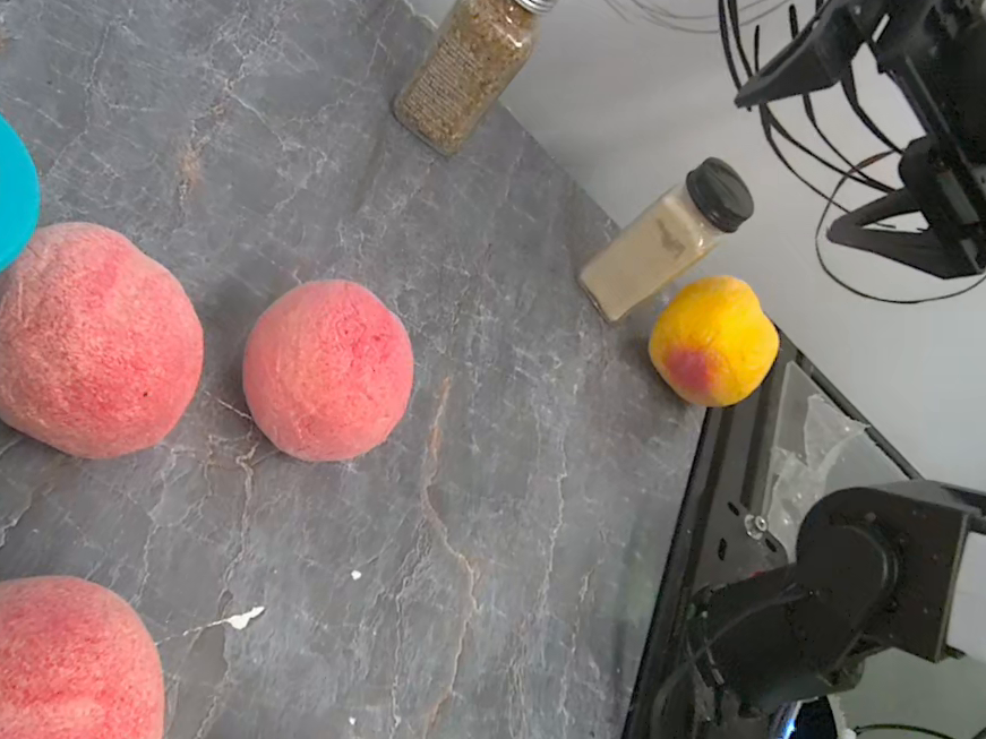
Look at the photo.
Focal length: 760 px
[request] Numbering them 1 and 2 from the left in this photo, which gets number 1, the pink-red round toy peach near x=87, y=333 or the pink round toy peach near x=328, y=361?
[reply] the pink-red round toy peach
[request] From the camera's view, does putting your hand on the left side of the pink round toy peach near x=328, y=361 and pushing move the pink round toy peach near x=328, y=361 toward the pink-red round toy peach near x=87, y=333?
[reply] no
